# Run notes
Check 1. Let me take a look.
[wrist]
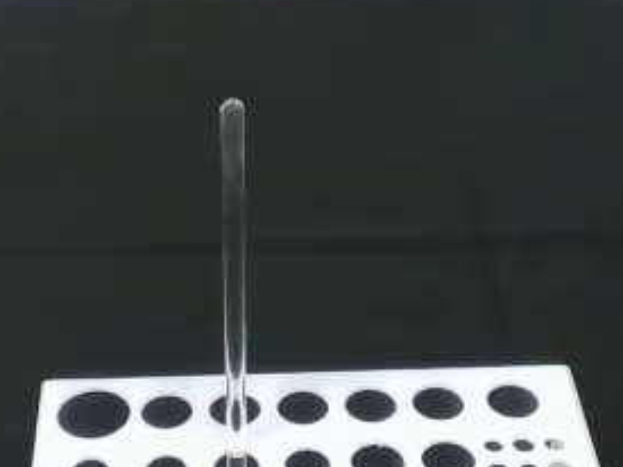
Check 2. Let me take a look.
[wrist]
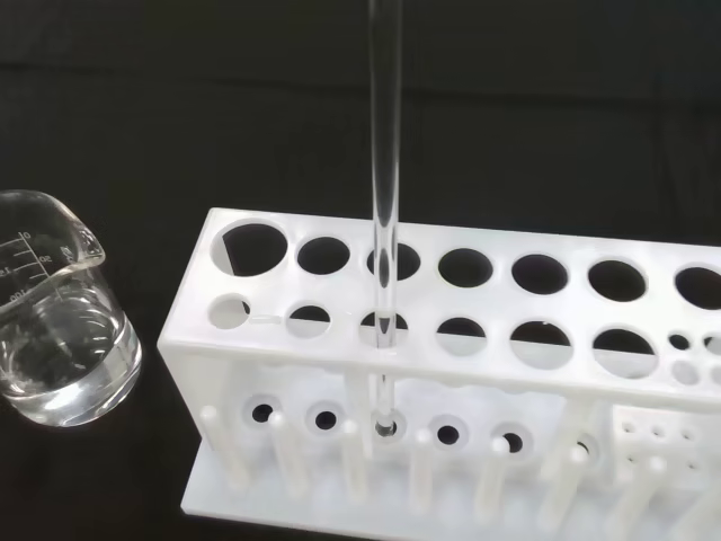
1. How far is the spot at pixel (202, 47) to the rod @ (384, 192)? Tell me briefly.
Just about 361mm.
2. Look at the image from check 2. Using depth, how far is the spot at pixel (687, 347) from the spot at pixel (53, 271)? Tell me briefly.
It's about 277mm.
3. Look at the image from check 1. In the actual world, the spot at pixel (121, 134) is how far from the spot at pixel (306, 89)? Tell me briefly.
approx 133mm
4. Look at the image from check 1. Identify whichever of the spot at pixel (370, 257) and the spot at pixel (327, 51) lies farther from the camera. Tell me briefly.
The farther one is the spot at pixel (327, 51).
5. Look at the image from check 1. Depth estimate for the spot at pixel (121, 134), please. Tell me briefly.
About 891mm from the camera.
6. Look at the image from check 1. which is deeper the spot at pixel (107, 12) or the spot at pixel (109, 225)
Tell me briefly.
I think the spot at pixel (107, 12).
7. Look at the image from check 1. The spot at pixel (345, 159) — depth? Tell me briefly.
874mm or so.
